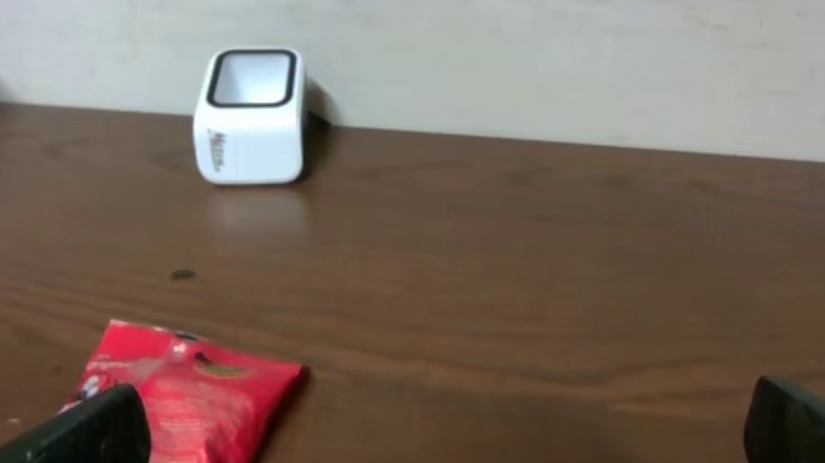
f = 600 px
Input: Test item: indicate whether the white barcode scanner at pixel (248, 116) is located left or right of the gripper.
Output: left
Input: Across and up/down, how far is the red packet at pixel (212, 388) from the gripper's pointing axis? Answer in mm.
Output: 103 mm left; 112 mm down
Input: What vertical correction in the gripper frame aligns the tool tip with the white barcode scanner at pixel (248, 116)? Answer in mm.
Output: 53 mm down
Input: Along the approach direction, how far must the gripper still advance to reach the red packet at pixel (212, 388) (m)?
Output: roughly 0.141 m
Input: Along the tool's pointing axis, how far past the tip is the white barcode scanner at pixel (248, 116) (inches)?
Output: roughly 15.6 in
